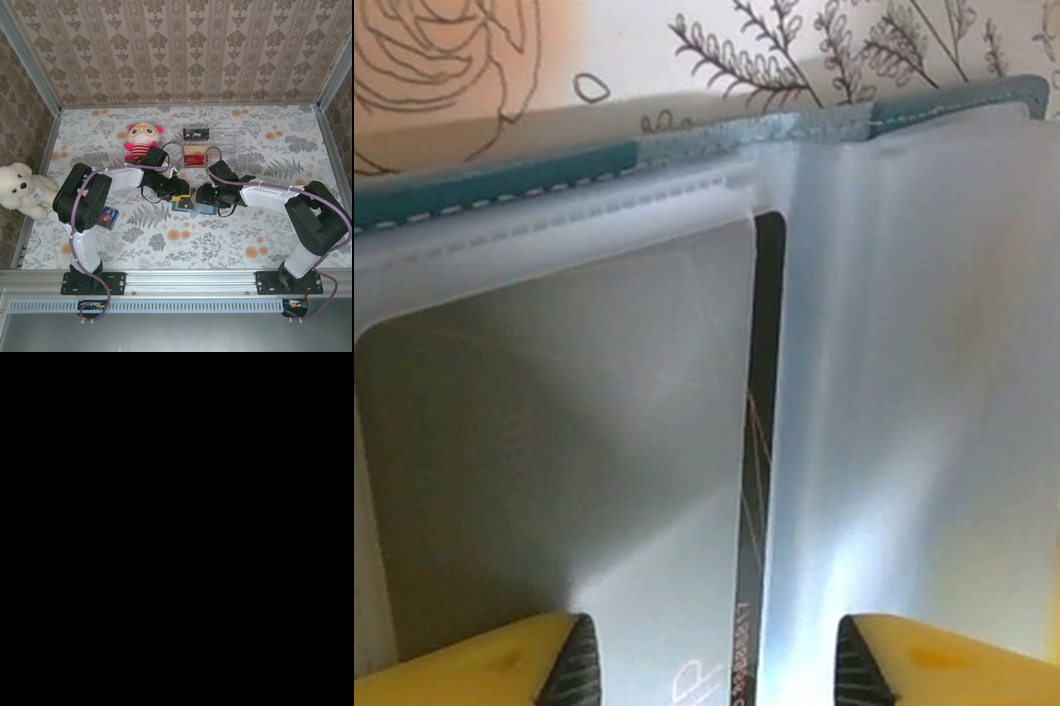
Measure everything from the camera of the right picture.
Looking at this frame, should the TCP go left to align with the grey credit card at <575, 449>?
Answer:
yep
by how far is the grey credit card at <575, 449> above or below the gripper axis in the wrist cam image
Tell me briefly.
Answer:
Offset is 2.3 centimeters up.
